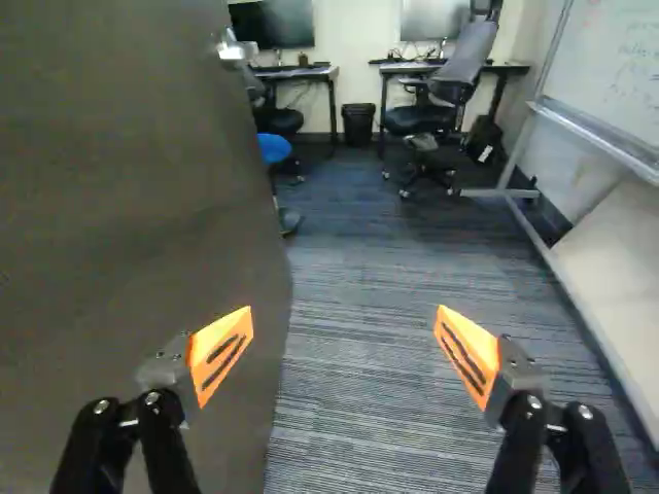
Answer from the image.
[INFO] camera-to-spot at pixel column 498, row 185 distance: 1773 mm
[INFO] the bin located at column 357, row 124 distance from lens: 2694 mm
[INFO] depth at the wheeled whiteboard located at column 609, row 103: 917 mm
